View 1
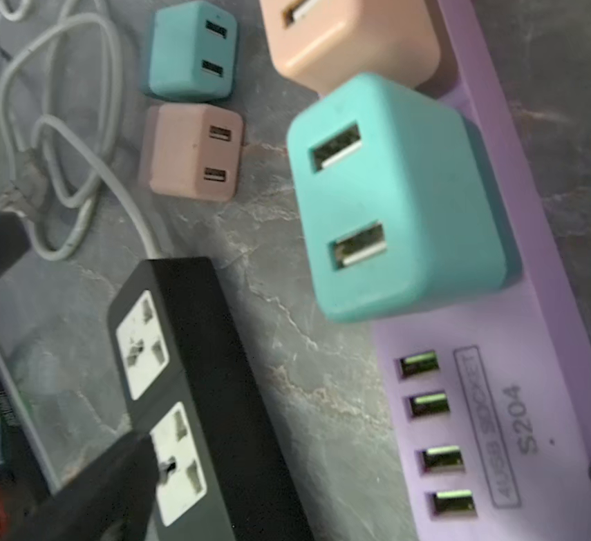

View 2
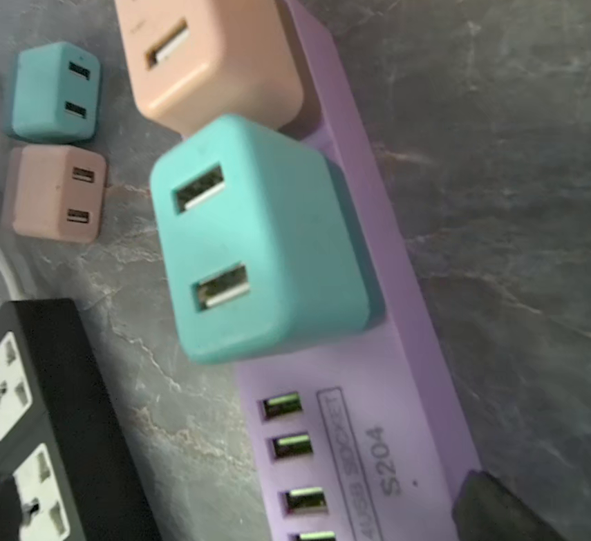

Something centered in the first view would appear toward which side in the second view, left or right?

left

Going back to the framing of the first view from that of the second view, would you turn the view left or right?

left

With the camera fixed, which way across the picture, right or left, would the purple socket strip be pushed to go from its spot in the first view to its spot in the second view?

left

